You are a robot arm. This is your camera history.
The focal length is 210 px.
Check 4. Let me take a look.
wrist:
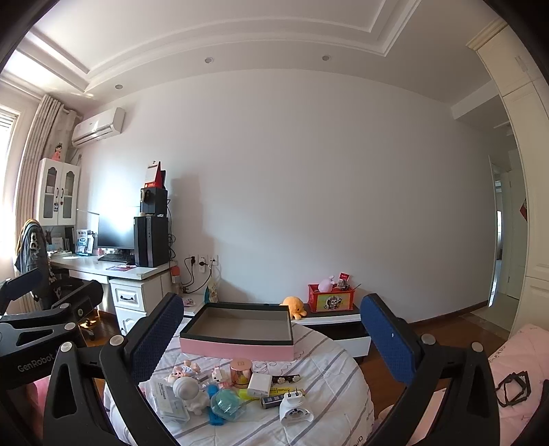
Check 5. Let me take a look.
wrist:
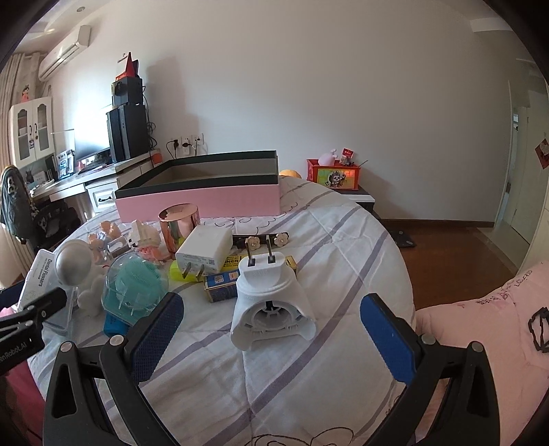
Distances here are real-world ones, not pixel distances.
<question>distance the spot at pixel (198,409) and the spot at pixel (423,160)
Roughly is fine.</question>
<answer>2.0 metres</answer>
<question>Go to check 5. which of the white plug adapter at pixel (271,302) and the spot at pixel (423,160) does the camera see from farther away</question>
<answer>the spot at pixel (423,160)</answer>
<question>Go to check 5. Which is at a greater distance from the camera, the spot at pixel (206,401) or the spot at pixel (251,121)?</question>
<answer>the spot at pixel (251,121)</answer>
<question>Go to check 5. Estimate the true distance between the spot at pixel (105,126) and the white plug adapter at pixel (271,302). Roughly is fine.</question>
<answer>1.8 metres</answer>
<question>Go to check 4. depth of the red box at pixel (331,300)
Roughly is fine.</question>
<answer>1.4 metres</answer>
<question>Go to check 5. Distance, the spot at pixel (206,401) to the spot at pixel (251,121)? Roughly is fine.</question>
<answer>1.5 metres</answer>
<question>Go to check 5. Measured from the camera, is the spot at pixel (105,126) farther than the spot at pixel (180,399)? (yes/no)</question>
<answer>yes</answer>
